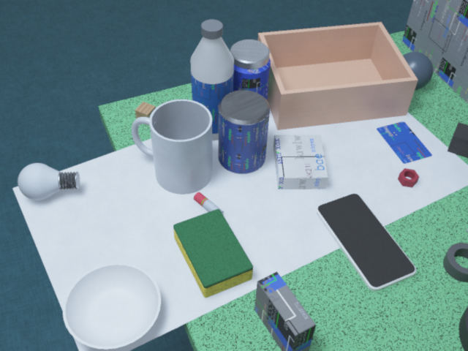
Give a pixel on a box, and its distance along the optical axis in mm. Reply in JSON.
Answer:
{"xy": [283, 314], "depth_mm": 649}

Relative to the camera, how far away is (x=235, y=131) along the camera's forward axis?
816 mm

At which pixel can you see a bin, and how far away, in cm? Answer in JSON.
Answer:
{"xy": [335, 66], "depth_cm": 106.5}

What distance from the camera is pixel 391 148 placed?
0.93m

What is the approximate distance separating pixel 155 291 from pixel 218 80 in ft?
1.04

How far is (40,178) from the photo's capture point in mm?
806

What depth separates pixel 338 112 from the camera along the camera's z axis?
37.29 inches

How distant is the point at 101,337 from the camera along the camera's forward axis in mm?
693

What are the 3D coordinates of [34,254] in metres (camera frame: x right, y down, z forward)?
(-0.579, 0.231, 1.683)

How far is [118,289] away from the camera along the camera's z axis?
0.74 meters

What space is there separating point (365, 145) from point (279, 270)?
28.3cm

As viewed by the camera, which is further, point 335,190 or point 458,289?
point 335,190

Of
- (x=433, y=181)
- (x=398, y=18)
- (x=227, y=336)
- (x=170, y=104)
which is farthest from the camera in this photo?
(x=398, y=18)

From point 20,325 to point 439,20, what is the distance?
125.5 cm

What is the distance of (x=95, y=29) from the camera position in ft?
8.05

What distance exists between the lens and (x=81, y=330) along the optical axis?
0.69 metres

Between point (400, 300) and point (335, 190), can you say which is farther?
point (335, 190)

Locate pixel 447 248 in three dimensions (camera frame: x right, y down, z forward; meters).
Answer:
(0.294, 0.102, 0.800)

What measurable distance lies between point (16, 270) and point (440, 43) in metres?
1.27
